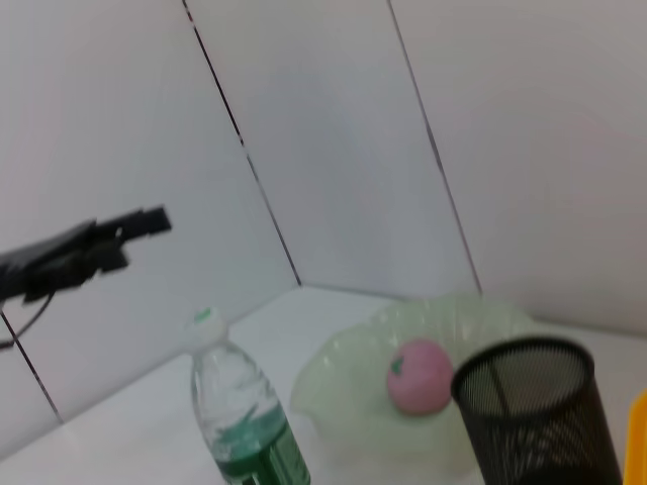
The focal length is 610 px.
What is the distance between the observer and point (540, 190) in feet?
1.796

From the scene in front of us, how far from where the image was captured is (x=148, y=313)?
87.4cm

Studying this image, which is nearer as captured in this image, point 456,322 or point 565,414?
point 565,414

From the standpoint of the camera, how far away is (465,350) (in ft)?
1.886

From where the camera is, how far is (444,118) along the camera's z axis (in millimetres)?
595

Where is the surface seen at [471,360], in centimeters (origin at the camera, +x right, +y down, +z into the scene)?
(9.0, 7.4, 39.0)

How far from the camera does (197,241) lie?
90.2 centimetres

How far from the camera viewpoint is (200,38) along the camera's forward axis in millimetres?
879

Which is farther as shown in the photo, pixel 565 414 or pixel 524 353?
pixel 524 353

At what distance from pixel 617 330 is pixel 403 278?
271 millimetres

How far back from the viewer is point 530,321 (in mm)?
529

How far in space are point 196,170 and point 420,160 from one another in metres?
0.379

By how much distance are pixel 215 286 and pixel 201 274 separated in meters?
0.029

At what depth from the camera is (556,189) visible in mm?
535

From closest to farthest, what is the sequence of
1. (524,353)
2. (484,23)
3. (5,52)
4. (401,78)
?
(524,353), (484,23), (401,78), (5,52)

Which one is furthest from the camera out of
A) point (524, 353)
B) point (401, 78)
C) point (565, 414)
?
point (401, 78)

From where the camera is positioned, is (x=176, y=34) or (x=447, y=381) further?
(x=176, y=34)

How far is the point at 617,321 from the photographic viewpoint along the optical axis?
1.803 feet

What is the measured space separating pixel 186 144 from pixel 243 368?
1.734 feet

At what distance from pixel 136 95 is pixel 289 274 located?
350mm

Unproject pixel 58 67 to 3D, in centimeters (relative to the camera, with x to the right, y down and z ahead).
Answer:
(-34.6, -22.5, 78.7)

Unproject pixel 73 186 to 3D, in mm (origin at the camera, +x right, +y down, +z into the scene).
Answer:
(-336, -76, 807)

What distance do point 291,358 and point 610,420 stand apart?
389 millimetres
